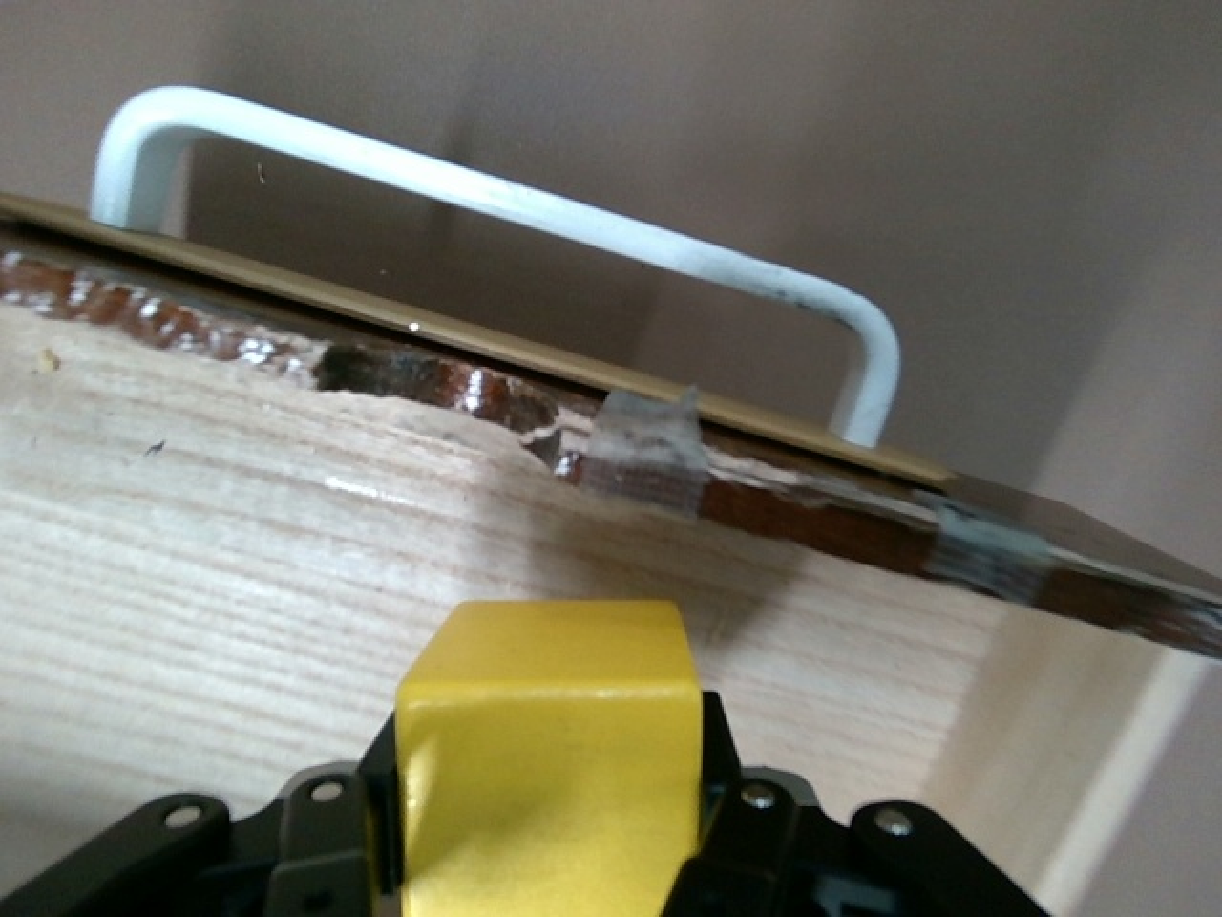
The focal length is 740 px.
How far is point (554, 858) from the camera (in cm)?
11.9
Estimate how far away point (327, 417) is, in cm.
19.3
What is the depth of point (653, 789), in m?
0.119
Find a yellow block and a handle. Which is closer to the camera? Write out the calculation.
Yellow block: pixel (548, 715), depth ≈ 11.7 cm
Handle: pixel (159, 123), depth ≈ 14.3 cm
Comparison: 11.7 < 14.3
Answer: yellow block
